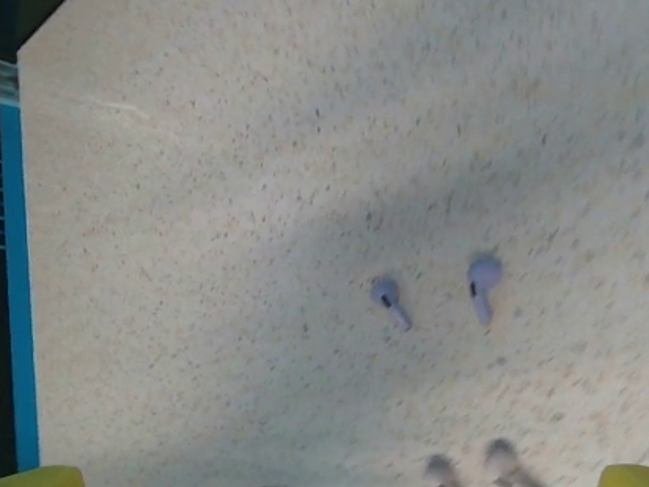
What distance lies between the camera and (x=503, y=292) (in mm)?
316

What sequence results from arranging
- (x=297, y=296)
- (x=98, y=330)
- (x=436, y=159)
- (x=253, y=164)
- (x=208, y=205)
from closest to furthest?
(x=436, y=159), (x=297, y=296), (x=253, y=164), (x=208, y=205), (x=98, y=330)

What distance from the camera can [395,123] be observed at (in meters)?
0.370

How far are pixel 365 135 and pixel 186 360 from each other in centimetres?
23.0

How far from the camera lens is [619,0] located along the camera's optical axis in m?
0.291

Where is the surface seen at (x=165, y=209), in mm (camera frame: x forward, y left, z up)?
(516, 132, 28)

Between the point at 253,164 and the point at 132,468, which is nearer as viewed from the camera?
the point at 253,164

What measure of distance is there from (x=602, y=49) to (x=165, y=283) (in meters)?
0.361

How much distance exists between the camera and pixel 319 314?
0.395 meters

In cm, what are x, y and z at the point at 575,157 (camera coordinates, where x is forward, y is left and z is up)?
(29.7, -12.2, 4.1)

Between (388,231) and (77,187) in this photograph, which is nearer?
(388,231)

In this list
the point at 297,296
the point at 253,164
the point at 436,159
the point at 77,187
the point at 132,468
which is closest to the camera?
the point at 436,159

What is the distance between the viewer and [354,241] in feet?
1.255

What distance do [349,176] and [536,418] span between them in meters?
0.181

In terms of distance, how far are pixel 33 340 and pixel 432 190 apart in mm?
502

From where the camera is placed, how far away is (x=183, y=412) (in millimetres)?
479

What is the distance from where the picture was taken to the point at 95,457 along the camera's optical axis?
0.558 meters

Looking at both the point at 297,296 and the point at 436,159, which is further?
the point at 297,296

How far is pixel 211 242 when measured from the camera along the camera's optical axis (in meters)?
0.473

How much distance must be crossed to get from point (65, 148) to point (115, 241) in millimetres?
147

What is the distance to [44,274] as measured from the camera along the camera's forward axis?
0.651 metres

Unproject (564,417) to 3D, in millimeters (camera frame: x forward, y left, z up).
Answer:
(289, -115, -83)

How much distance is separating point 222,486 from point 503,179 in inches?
11.62
